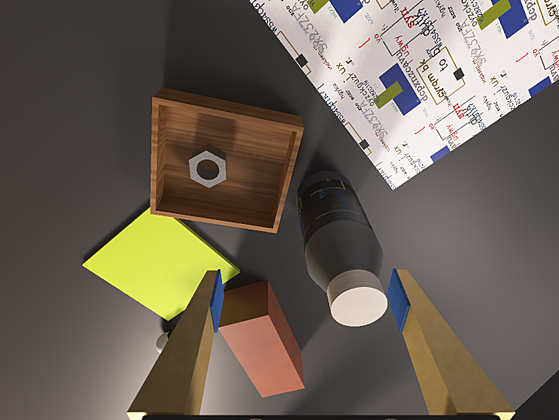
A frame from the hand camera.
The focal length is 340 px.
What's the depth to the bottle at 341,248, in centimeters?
Around 19.1 centimeters.
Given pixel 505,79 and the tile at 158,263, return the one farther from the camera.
The tile at 158,263.
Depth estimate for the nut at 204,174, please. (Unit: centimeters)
Around 25.2 centimeters.
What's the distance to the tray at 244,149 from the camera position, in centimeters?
Around 25.0 centimeters.
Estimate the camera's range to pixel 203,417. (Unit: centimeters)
Around 9.2 centimeters.
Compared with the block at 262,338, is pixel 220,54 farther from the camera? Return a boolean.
False
